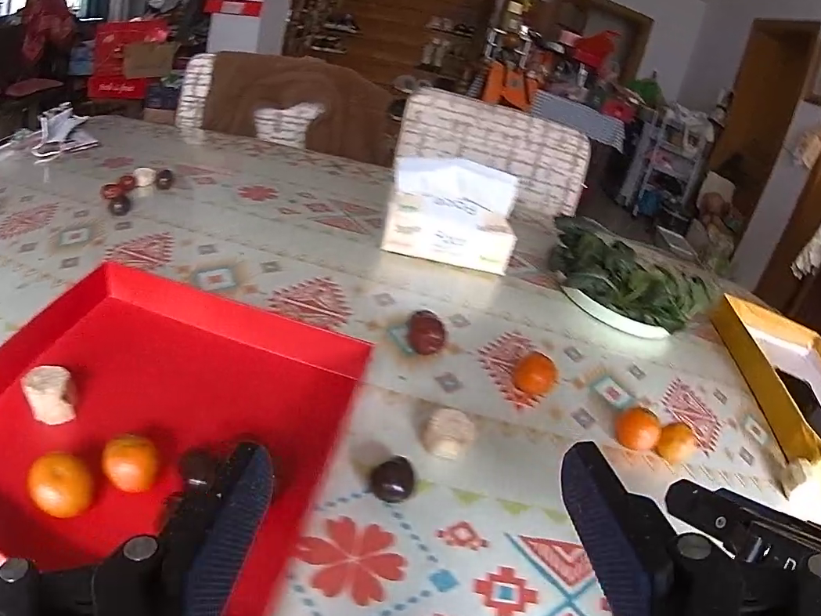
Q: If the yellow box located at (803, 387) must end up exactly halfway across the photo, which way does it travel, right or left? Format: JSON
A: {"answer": "left"}
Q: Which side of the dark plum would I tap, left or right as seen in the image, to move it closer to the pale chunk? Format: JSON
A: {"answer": "right"}
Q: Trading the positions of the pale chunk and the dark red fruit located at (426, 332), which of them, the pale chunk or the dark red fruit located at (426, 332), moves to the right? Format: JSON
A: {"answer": "the pale chunk"}
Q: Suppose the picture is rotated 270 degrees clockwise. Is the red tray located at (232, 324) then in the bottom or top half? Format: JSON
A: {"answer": "bottom"}
